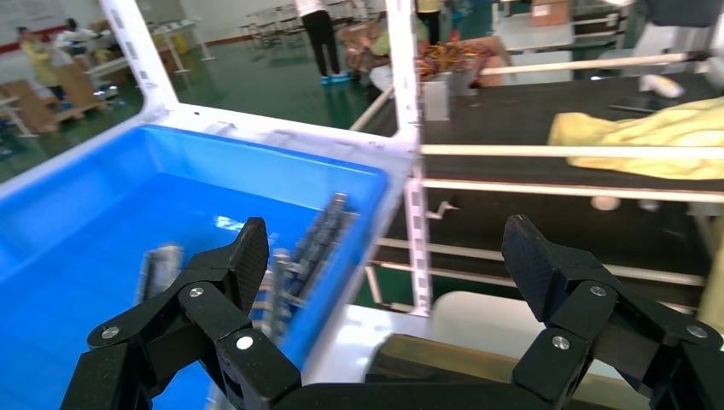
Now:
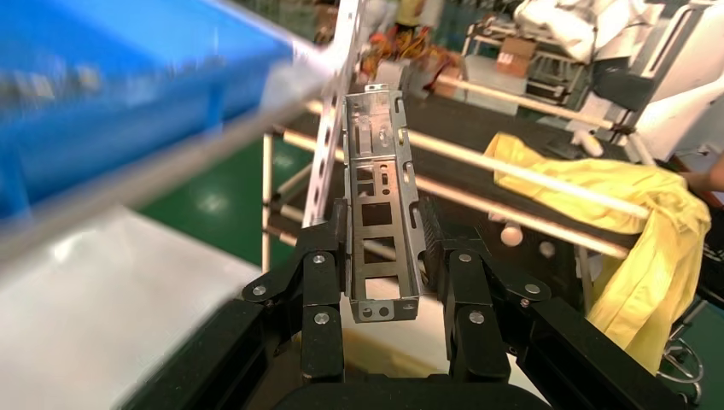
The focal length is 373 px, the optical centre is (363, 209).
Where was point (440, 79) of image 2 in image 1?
[483, 73]
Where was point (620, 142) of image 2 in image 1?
[697, 70]
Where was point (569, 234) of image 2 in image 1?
[667, 194]
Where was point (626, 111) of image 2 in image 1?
[696, 29]
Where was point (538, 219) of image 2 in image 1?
[628, 189]
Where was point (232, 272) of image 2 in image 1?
[365, 318]
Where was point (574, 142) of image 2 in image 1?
[643, 89]
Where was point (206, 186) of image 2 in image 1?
hidden
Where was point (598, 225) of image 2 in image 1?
[697, 178]
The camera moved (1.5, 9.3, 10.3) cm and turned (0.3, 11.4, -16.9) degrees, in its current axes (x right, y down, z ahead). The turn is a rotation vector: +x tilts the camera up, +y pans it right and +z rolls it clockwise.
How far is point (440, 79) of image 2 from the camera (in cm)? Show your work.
Match in image 1: (483, 73)
Lens distortion: small
Corrected for the turn = (483, 73) rotated by (-0.3, -11.4, 16.9) degrees = (438, 110)
Parallax in y = 110 − 79 = 31 px
Pixels from centre = 110 − 209 = -99 px
Depth = (focal length × move down − pixels from centre × move ahead) ÷ parallax = (373 × 9.3 − (-99) × 10.3) ÷ 31 = (3468.9 − (-1019.7)) ÷ 31 = 4488.6 ÷ 31 = 144.8 cm
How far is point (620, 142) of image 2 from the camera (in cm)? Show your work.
Match in image 1: (697, 70)
Lens distortion: small
Corrected for the turn = (697, 70) rotated by (-0.3, -11.4, 16.9) degrees = (603, 170)
Parallax in y = 170 − 142 = 28 px
Pixels from centre = 170 − 209 = -39 px
Depth = (focal length × move down − pixels from centre × move ahead) ÷ parallax = (373 × 9.3 − (-39) × 10.3) ÷ 28 = (3468.9 − (-401.7)) ÷ 28 = 3870.6 ÷ 28 = 138.2 cm
